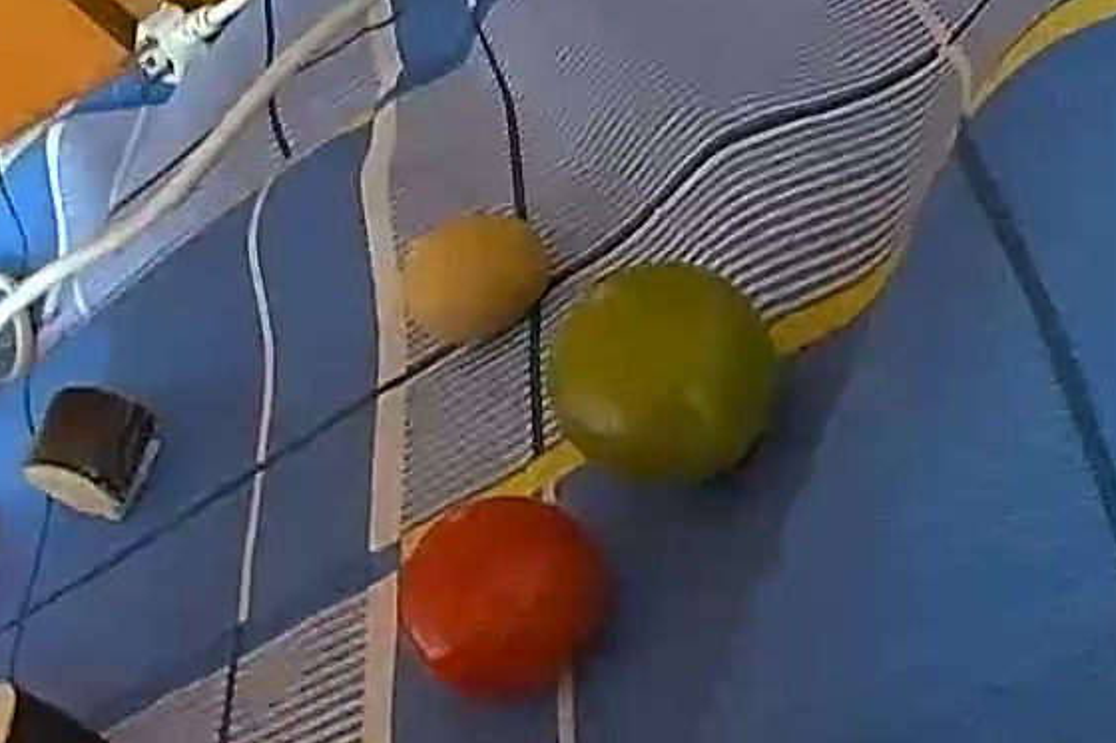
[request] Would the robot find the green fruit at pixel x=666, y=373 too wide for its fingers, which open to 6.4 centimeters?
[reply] No
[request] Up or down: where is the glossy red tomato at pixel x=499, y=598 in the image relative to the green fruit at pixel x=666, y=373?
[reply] Down
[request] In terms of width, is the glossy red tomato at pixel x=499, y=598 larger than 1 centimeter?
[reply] Yes
